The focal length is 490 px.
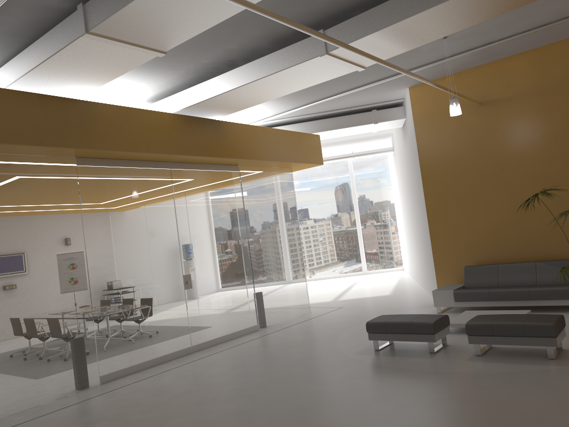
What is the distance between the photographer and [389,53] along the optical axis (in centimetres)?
666

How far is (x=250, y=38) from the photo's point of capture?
6746mm

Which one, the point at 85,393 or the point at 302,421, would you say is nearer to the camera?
the point at 302,421

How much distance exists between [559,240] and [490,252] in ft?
3.92

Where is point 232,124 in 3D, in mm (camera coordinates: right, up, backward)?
(-963, 1642, -9132)

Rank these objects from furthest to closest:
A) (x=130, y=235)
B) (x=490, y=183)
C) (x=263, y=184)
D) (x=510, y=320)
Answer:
1. (x=263, y=184)
2. (x=490, y=183)
3. (x=130, y=235)
4. (x=510, y=320)

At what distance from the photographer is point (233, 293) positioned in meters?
9.29

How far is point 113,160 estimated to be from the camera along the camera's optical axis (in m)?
7.64

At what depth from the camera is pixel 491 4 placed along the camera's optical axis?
5598 mm

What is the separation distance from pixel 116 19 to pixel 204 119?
3695 mm

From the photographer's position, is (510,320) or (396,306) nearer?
(510,320)

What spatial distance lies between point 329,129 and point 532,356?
23.6 feet

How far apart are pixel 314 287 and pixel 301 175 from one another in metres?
4.60

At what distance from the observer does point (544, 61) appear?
8.69m

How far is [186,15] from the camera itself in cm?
504

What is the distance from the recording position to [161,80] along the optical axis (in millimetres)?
7941

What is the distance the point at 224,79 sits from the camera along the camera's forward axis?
7.48m

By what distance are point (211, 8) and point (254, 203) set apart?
5.45m

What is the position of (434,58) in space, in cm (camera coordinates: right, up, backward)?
(262, 271, -862)

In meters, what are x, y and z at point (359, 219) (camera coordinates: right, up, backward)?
(2.77, -0.22, -18.29)

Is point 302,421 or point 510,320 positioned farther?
point 510,320

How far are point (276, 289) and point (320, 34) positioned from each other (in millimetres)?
6184

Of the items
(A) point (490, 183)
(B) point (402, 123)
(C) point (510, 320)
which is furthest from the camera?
(B) point (402, 123)
